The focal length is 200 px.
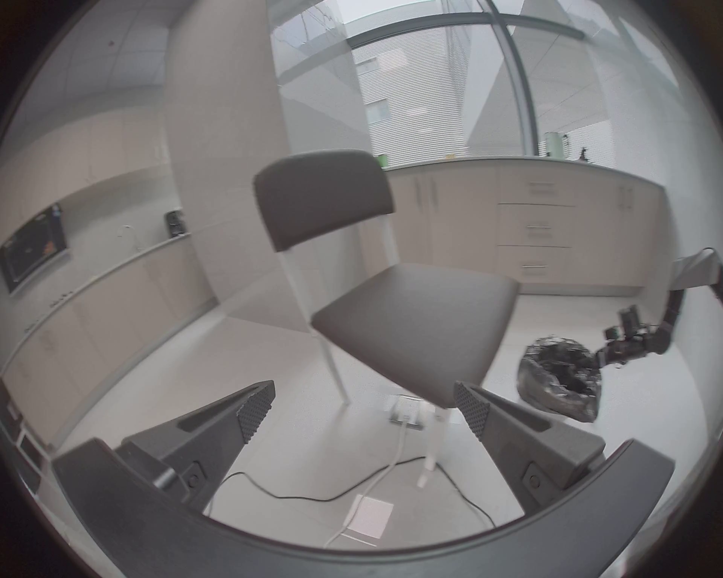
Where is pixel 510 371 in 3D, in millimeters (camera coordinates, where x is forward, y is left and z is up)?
(670, -639, -350)

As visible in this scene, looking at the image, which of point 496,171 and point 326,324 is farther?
point 496,171

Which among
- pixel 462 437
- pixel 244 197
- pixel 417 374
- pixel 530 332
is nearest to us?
pixel 417 374

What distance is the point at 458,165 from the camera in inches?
32.12

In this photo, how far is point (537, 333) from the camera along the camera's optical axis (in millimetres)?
796

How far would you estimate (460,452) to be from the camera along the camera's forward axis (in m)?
0.442

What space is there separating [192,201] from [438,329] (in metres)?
1.171

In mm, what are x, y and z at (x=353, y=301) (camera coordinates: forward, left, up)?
(435, 17, -28)

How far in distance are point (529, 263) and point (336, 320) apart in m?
1.206

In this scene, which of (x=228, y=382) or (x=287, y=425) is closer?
(x=287, y=425)

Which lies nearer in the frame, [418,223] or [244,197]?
[244,197]

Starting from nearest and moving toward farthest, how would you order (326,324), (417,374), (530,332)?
(417,374) → (326,324) → (530,332)

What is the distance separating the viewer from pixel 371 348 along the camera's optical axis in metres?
0.299

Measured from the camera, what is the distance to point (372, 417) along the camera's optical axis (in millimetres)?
595

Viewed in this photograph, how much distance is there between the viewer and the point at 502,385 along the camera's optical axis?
2.114ft

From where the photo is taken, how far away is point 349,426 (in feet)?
1.869

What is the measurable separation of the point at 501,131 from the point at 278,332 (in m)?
1.967

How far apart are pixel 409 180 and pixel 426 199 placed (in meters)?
0.133

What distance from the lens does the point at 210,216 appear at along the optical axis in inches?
29.30

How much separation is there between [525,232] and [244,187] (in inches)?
55.06

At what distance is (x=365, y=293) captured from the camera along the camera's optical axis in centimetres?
46.7

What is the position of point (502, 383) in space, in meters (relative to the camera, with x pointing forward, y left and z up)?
(0.651, -0.583, -0.390)

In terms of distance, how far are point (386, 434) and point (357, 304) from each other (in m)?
0.456
